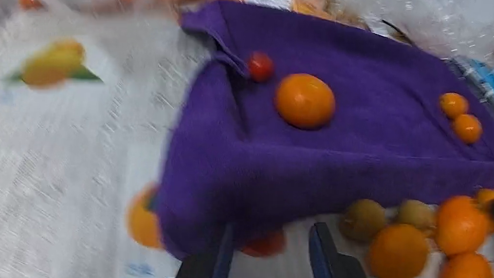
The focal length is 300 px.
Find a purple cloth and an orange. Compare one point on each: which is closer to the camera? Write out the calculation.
Purple cloth: pixel (241, 167), depth ≈ 13.0 cm
Orange: pixel (303, 97), depth ≈ 19.2 cm
Comparison: 13.0 < 19.2
Closer to the camera: purple cloth
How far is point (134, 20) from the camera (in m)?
0.262
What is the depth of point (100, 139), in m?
0.159
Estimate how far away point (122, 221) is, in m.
0.130
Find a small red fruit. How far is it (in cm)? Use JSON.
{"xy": [260, 64], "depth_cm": 22.3}
